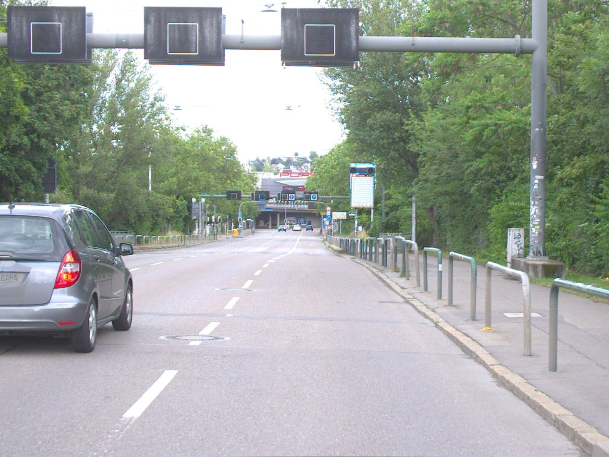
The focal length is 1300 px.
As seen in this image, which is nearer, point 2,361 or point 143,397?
point 143,397

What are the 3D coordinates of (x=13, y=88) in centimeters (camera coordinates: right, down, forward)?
(-1008, -480, 4529)

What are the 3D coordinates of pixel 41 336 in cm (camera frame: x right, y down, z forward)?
(-251, 102, 1250)

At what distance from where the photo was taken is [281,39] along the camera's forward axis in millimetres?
30510

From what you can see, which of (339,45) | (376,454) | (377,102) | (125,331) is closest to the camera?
(376,454)

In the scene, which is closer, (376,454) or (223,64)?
(376,454)

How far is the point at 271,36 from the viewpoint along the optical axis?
3060 centimetres

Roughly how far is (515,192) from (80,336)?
33.5m

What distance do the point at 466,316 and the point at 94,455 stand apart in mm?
11722

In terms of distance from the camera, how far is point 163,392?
37.0 feet

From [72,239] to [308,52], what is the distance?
18.0 m

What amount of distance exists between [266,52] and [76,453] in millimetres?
23158

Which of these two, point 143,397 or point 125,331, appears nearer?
point 143,397

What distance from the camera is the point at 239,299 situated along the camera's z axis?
2287 cm

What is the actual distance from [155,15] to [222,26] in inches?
61.2

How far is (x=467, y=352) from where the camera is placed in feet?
49.7

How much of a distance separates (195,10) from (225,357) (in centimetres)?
1750

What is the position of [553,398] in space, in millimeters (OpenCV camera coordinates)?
(2057, 1389, 10740)

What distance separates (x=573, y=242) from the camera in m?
35.2

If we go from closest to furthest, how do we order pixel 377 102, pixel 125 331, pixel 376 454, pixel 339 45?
pixel 376 454, pixel 125 331, pixel 339 45, pixel 377 102

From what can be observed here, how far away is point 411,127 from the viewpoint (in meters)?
72.6

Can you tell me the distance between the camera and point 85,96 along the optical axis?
60.7 metres

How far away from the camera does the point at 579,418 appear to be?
9.69 metres
